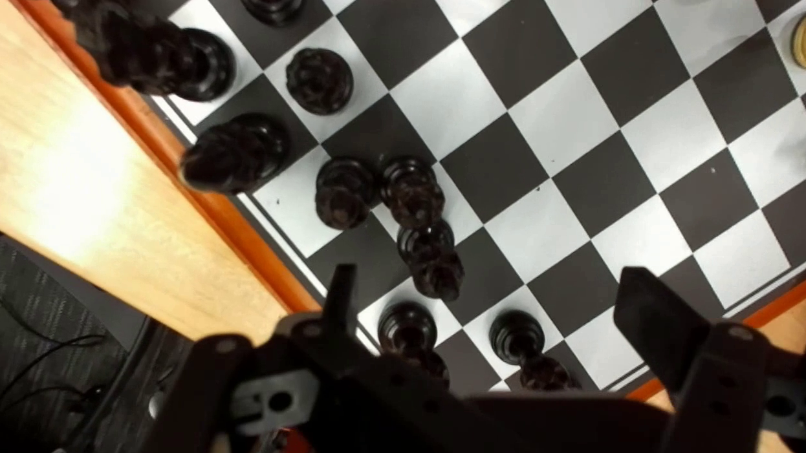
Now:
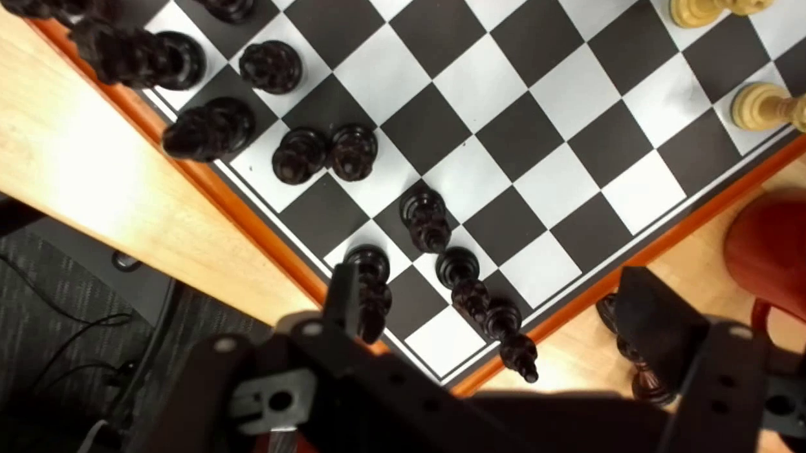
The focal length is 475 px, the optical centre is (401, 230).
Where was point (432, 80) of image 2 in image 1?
[507, 110]
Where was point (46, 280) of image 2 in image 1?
[17, 293]
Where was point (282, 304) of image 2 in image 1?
hidden
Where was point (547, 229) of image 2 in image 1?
hidden
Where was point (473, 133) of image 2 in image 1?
[550, 176]
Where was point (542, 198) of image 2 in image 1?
[624, 258]
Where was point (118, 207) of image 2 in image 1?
[106, 238]
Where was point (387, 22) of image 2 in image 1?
[460, 37]
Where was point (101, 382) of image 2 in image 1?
[63, 408]
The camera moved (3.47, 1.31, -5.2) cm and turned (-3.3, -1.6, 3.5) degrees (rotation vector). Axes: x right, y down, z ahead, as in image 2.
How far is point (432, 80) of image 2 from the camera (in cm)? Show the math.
Same point in image 1: (507, 110)
Lens distortion: small
Without the rotation = (507, 110) rotated by (3.3, 1.6, -3.5) degrees = (514, 73)
Shift in x = 514 - 432 = 82 px
Pixels from centre = 514 - 401 = 113 px
Depth = (focal length × move right - pixels from centre × move ahead) / shift = (475 × 3.47 - 113 × (-5.2)) / 82 = (1648.25 - (-587.6)) / 82 = 2235.85 / 82 = 27.3 cm
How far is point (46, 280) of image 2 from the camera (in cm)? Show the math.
Same point in image 1: (17, 293)
Lens distortion: small
Without the rotation = (17, 293) rotated by (3.3, 1.6, -3.5) degrees = (45, 287)
Shift in y = 287 - 280 = 7 px, too small to triangulate
Depth ≈ 130.0 cm
